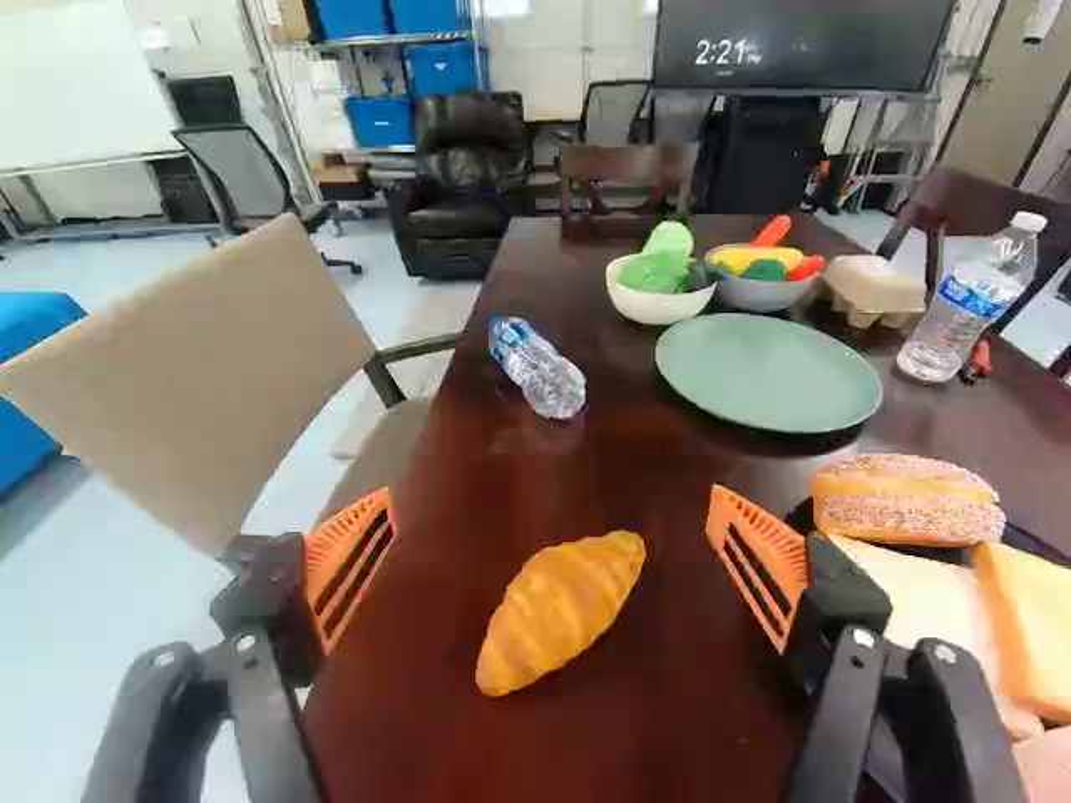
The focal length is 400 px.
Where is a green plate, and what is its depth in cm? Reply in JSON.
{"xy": [772, 370], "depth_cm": 49.8}
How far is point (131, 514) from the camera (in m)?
1.229
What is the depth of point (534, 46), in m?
2.990
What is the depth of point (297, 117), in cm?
272.2
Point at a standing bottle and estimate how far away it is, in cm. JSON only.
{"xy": [976, 298], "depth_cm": 41.5}
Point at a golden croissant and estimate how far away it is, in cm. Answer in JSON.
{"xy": [559, 614], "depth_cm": 24.0}
